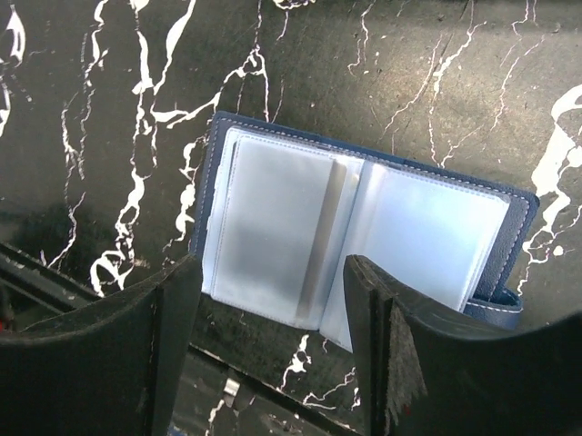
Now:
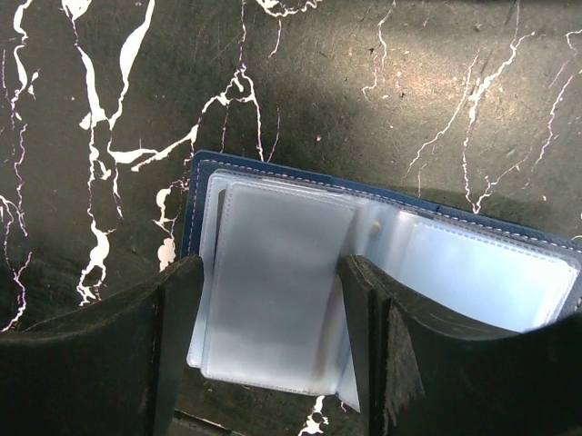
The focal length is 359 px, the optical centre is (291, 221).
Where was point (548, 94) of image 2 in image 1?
[499, 71]
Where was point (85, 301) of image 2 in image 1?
[120, 236]
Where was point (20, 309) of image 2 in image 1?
[70, 241]
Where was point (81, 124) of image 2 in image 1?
[133, 90]
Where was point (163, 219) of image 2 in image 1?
[187, 168]
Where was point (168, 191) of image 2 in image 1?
[193, 145]
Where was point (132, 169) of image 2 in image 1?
[167, 126]
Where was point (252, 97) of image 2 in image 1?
[262, 71]
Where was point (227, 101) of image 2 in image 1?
[244, 74]
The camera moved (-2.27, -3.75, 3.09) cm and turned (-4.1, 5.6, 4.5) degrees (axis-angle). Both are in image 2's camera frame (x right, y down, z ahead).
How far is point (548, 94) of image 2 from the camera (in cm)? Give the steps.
In image 1: (499, 71)
Lens distortion: small
Corrected for the turn = (499, 71) rotated by (4.1, -5.6, -4.5) degrees = (448, 34)
Shift in x = 448 − 548 = -100 px
Pixels from centre = 448 − 291 = 157 px
Depth = (focal length × move right − pixels from centre × move ahead) / shift = (359 × (-2.27) − 157 × 3.09) / (-100) = (-814.93 − 485.13) / (-100) = -1300.06 / (-100) = 13.0 cm
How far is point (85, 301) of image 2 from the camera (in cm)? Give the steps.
In image 1: (120, 236)
Lens distortion: small
Corrected for the turn = (120, 236) rotated by (4.1, -5.6, -4.5) degrees = (76, 226)
Shift in y = 226 − 301 = -75 px
Pixels from centre = 226 − 221 = 5 px
Depth = (focal length × move down − pixels from centre × move ahead) / shift = (359 × (-3.75) − 5 × 3.09) / (-75) = (-1346.25 − 15.45) / (-75) = -1361.7 / (-75) = 18.2 cm
